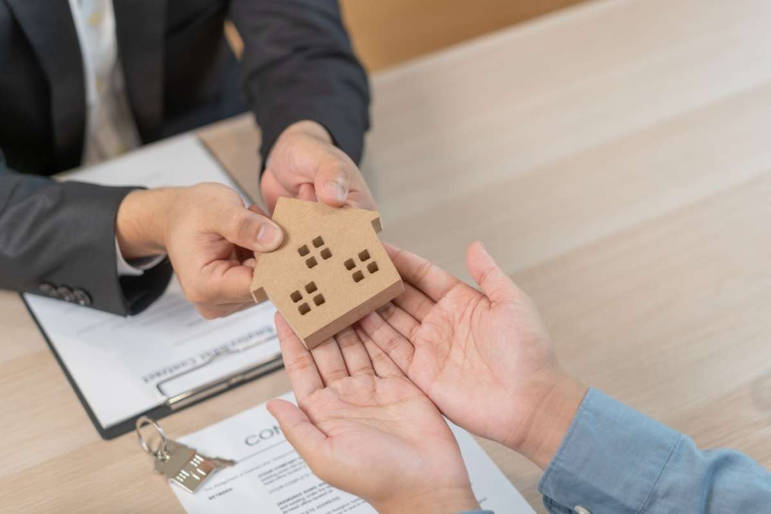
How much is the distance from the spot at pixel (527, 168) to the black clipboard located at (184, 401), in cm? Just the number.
42.8
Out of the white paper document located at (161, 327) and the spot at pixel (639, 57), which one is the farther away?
spot at pixel (639, 57)
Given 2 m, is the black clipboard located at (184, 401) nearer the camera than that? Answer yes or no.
yes
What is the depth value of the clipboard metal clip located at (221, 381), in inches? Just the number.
40.1
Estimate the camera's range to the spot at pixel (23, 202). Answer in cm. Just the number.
109.9
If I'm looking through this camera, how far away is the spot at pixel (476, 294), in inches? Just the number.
37.9
